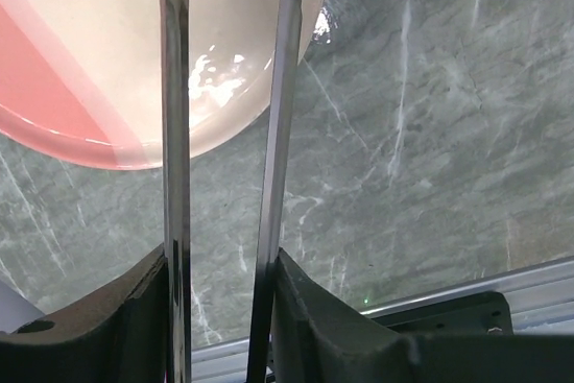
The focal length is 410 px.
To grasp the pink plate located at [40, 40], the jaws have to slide left.
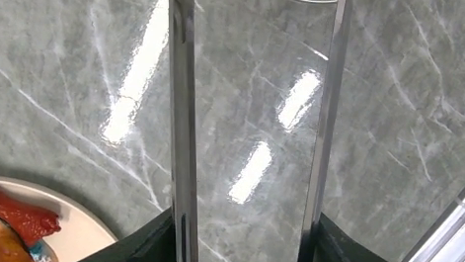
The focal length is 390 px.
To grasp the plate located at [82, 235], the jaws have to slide left.
